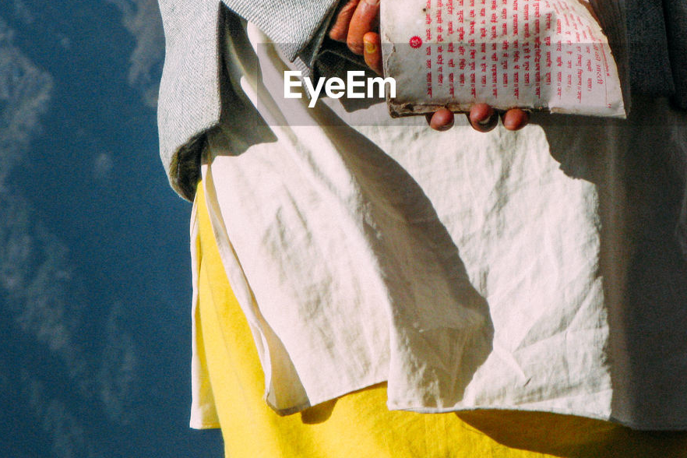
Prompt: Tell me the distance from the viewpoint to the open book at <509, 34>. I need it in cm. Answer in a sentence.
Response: The estimated depth of the open book at <509, 34> from the camera is 105.4 centimetres.

